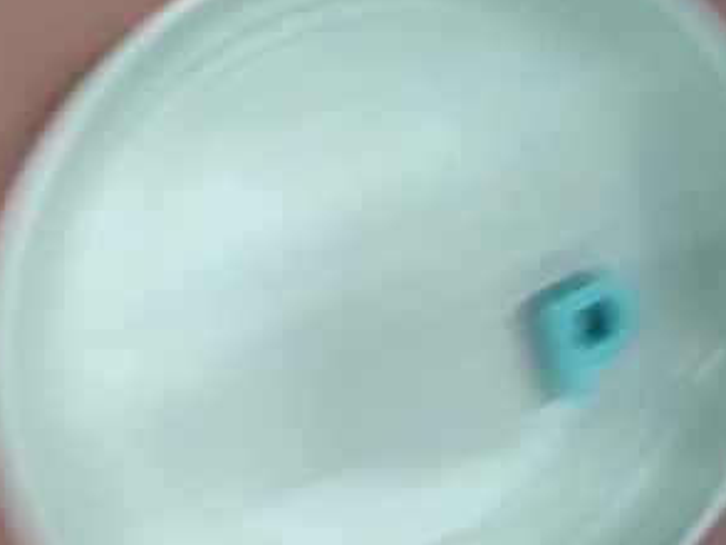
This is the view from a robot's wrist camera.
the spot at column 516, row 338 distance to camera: 263 mm.
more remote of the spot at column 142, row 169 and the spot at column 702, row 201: The spot at column 702, row 201.
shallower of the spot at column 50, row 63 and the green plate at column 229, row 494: The spot at column 50, row 63.
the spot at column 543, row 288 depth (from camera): 261 mm.
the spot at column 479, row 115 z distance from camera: 243 mm.
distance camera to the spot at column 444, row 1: 229 mm.
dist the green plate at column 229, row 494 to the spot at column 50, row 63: 118 mm.
